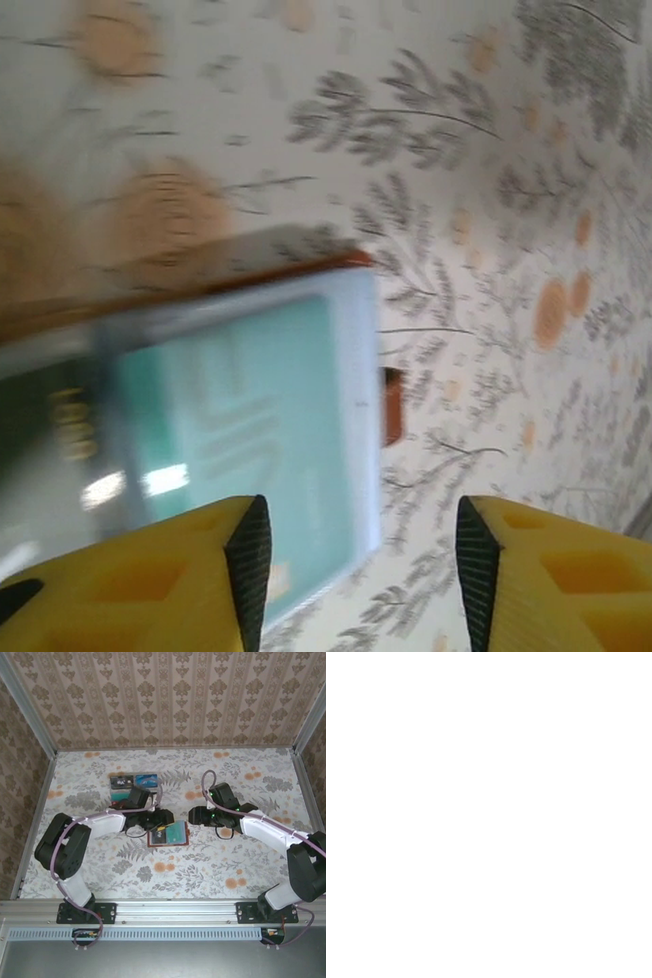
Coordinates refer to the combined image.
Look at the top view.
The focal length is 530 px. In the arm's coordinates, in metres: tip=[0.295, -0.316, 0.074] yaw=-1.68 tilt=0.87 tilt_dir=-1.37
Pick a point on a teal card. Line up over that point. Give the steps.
Teal card: at (242, 434)
Where the gripper would land: (212, 445)
Offset right in the image ≈ 0.008 m
Offset up in the image ≈ 0.000 m
Image right, in the arm's axes = (cos(yaw), sin(yaw)) = (cos(-1.68), sin(-1.68)) = (-0.109, -0.994)
Image up, in the arm's axes = (-sin(yaw), cos(yaw)) = (0.994, -0.109)
Move = offset right · image right + offset up · image up = 0.008 · (-0.109, -0.994) + 0.000 · (0.994, -0.109) = (-0.001, -0.008) m
Goal = tip + move = (0.295, -0.316) + (-0.001, -0.008) = (0.294, -0.324) m
Distance to move = √((-0.001)² + (-0.008)²) = 0.008 m
Lined up to begin with (within 0.02 m)? 0.008 < 0.02, so yes
